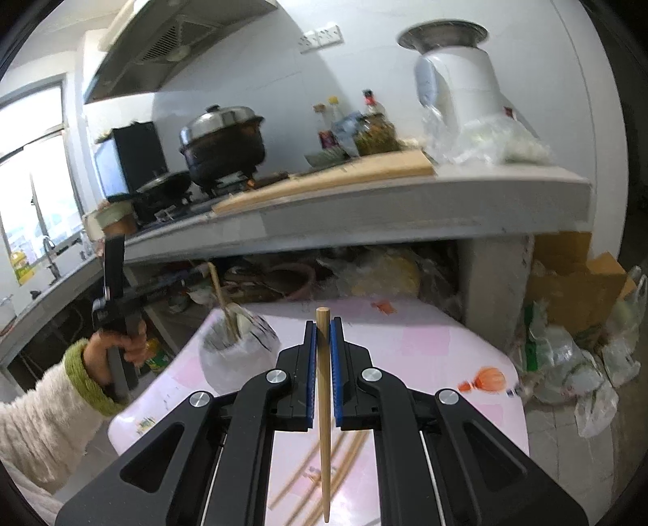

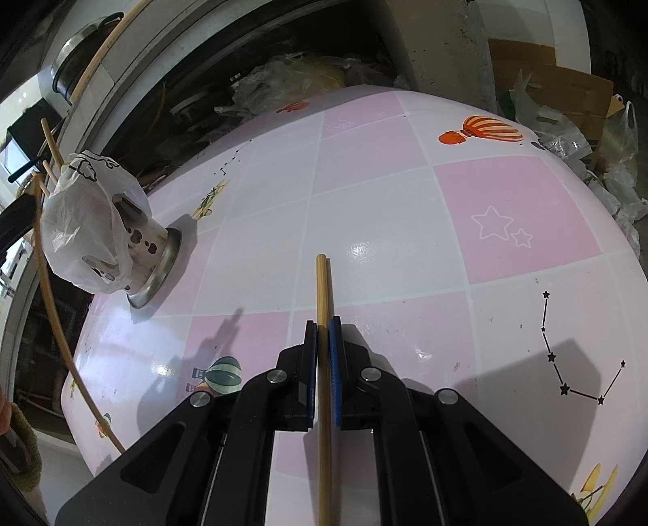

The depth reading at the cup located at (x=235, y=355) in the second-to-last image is 317 mm.
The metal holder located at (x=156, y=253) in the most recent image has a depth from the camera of 236 mm.
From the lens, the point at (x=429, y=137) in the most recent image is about 179 mm away.
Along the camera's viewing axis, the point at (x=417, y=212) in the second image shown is 145 mm out.
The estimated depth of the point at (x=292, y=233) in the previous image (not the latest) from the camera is 450 mm.
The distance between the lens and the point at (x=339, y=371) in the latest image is 82 mm.
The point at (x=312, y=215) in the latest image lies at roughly 184 mm from the camera.
